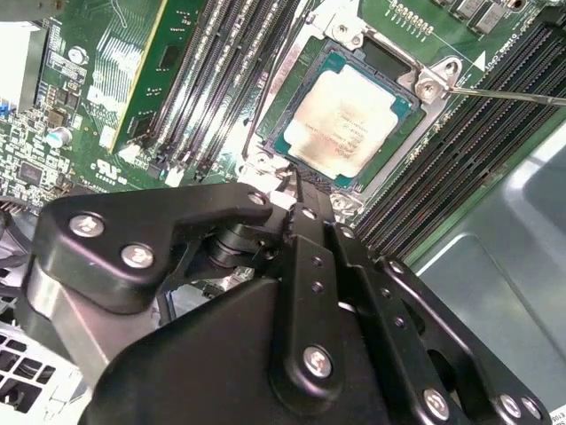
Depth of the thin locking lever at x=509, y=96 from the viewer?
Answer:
Around 15.6 centimetres.
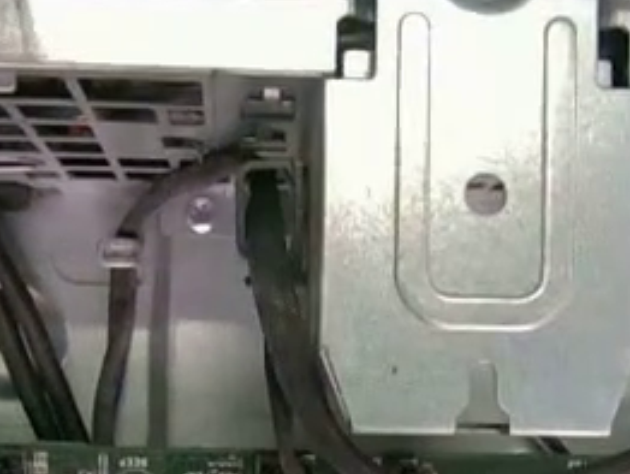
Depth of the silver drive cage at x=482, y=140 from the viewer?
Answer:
Around 14.6 centimetres.
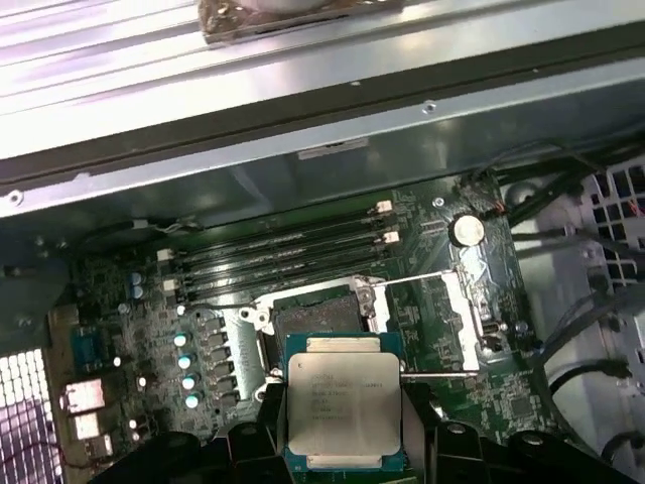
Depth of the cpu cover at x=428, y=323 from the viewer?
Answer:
Around 27.0 centimetres.
